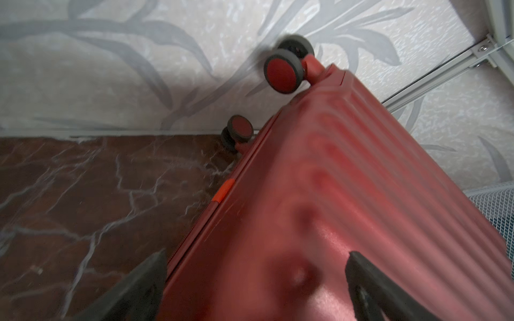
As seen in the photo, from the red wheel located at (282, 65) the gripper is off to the left.
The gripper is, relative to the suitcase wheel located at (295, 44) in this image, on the left.
